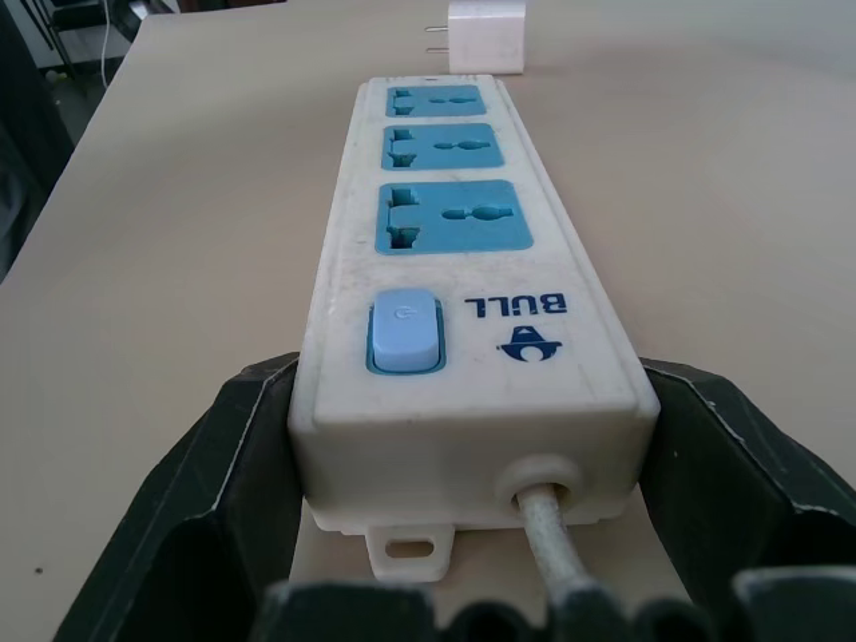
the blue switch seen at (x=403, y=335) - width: 0.01 m
